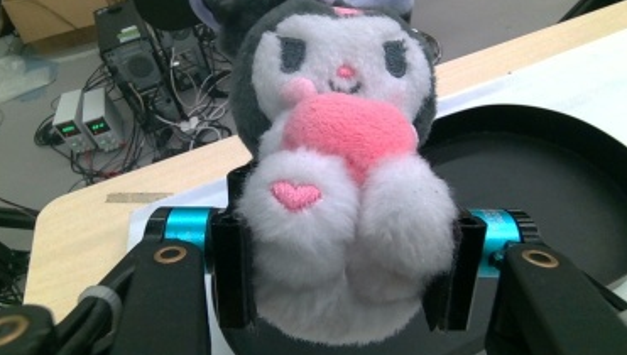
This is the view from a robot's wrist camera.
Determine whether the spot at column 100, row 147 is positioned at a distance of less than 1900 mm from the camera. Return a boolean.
true
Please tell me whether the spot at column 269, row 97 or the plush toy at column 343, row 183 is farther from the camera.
spot at column 269, row 97
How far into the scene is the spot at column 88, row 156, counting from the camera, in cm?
137.2
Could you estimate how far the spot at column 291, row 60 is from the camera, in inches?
4.5
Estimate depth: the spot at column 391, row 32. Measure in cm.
12.2
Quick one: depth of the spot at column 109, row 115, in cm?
132.1
